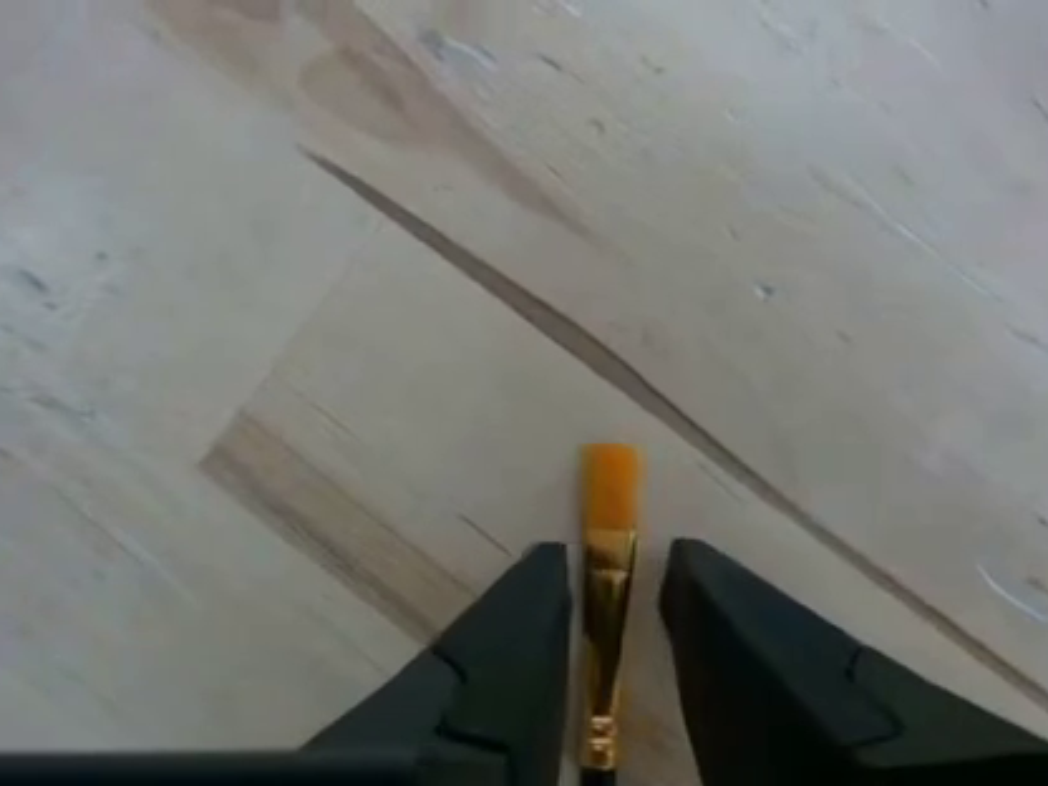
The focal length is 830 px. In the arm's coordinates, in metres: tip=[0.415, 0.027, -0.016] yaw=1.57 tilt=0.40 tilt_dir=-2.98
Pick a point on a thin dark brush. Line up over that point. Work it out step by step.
Thin dark brush: at (608, 568)
Going straight down, the gripper lands at: (639, 588)
Offset right in the picture ≈ -0.004 m
Offset up in the picture ≈ 0.002 m
Picture right, in the arm's axes = (cos(yaw), sin(yaw)) = (cos(1.57), sin(1.57)) = (0.001, 1.000)
Picture up, in the arm's axes = (-sin(yaw), cos(yaw)) = (-1.000, 0.001)
Move = offset right × picture right + offset up × picture up = -0.004 × (0.001, 1.000) + 0.002 × (-1.000, 0.001) = (-0.002, -0.004) m
New position = tip + move = (0.415, 0.027) + (-0.002, -0.004) = (0.413, 0.023) m
Distance to move = √((-0.002)² + (-0.004)²) = 0.004 m
Already lined up (within 0.02 m)? 0.004 < 0.02, so yes
